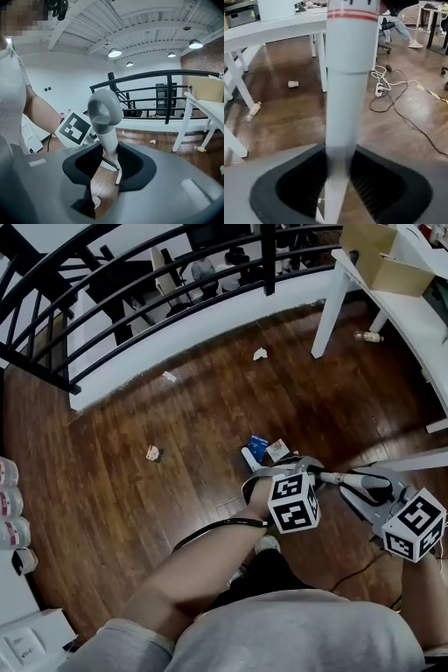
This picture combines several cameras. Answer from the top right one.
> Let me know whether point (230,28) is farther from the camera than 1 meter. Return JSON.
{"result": false}
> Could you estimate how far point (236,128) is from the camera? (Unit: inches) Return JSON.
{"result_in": 39.3}
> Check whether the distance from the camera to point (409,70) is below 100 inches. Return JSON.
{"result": true}
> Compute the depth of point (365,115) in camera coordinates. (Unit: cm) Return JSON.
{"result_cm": 105.7}
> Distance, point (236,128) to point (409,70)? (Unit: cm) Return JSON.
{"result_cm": 198.3}
